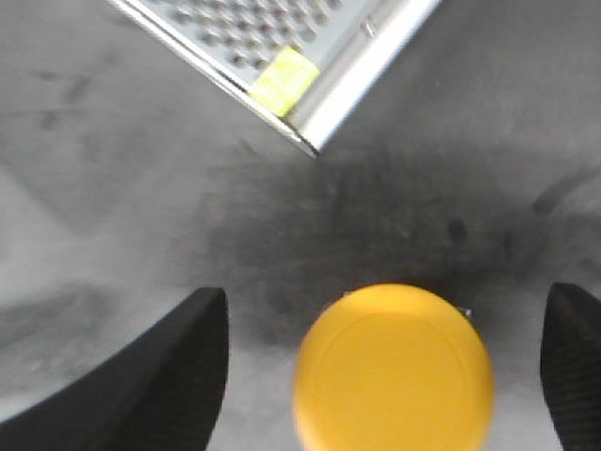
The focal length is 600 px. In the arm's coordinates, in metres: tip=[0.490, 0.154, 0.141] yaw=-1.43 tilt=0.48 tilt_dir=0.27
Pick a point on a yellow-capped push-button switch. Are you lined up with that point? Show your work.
Yellow-capped push-button switch: at (395, 382)
Where the gripper would land: (385, 330)
Offset right in the image ≈ 0.003 m
Offset up in the image ≈ -0.010 m
Image right, in the arm's axes = (cos(yaw), sin(yaw)) = (cos(-1.43), sin(-1.43)) = (0.140, -0.990)
Image up, in the arm's axes = (-sin(yaw), cos(yaw)) = (0.990, 0.140)
Move = offset right × image right + offset up × image up = 0.003 × (0.140, -0.990) + (-0.010) × (0.990, 0.140) = (-0.009, -0.004) m
Target = tip + move = (0.490, 0.154) + (-0.009, -0.004) = (0.481, 0.150) m
Distance to move = √((-0.009)² + (-0.004)²) = 0.010 m
Lined up (within 0.02 m)? 0.010 < 0.02, so yes
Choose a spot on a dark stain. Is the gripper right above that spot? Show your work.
Dark stain: at (551, 197)
Where the gripper would land: (385, 330)
Offset right in the image ≈ 0.050 m
Offset up in the image ≈ 0.033 m
Image right, in the arm's axes = (cos(yaw), sin(yaw)) = (cos(-1.43), sin(-1.43)) = (0.140, -0.990)
Image up, in the arm's axes = (-sin(yaw), cos(yaw)) = (0.990, 0.140)
Move = offset right × image right + offset up × image up = 0.050 × (0.140, -0.990) + 0.033 × (0.990, 0.140) = (0.040, -0.045) m
Target = tip + move = (0.490, 0.154) + (0.040, -0.045) = (0.530, 0.109) m
Distance to move = √(0.040² + (-0.045)²) = 0.060 m
Lined up (within 0.02 m)? 0.060 ≥ 0.02, so no
